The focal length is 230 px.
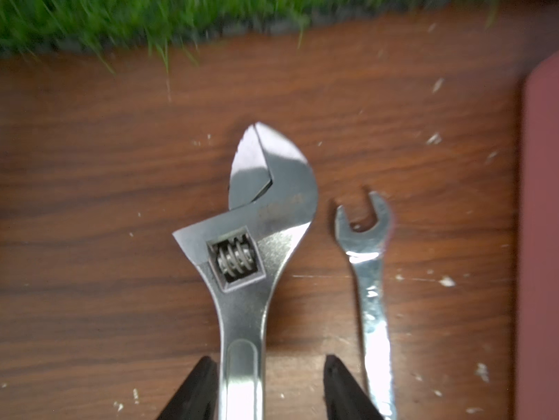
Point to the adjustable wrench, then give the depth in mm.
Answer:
[258,225], 105 mm

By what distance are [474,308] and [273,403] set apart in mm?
113

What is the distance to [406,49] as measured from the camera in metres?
0.119

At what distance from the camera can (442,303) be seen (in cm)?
12.3

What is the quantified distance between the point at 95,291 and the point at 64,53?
0.344 ft

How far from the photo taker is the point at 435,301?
0.122 m

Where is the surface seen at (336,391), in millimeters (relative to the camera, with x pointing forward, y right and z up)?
(72, 17, -53)

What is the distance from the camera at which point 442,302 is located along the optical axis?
123 millimetres

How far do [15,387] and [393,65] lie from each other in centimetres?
23.8

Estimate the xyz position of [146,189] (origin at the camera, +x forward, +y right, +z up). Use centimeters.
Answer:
(11.0, -6.4, 0.9)

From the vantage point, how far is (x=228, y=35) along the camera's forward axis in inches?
4.43

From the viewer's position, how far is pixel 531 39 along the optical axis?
0.124 meters

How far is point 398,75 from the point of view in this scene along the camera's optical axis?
0.119m

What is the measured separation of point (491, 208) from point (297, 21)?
12.7 centimetres

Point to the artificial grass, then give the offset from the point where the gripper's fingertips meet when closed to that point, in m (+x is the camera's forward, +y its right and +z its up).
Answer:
(76,26), offset (0.011, -0.085, 0.131)

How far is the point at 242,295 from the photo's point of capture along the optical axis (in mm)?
106
